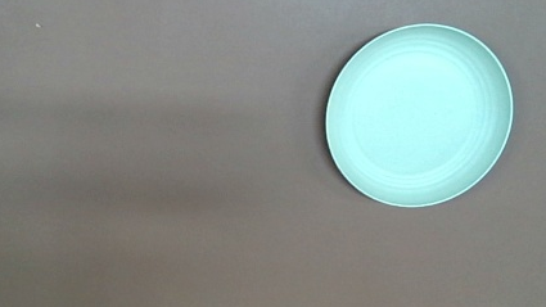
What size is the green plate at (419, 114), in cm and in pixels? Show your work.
True size ~ 22.6 cm
Opposite edges: (325, 115), (513, 115)
Size in pixels = 513 - 325 = 188 px
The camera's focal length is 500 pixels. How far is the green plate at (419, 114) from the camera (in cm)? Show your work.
Distance = focal length * true size / size in pixels = 500 * 22.6 / 188 = 60.1 cm
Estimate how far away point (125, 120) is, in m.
0.645
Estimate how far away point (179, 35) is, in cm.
61.3
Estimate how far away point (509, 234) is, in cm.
65.6
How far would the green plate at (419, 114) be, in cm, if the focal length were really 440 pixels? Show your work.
Distance = focal length * true size / size in pixels = 440 * 22.6 / 188 = 52.9 cm
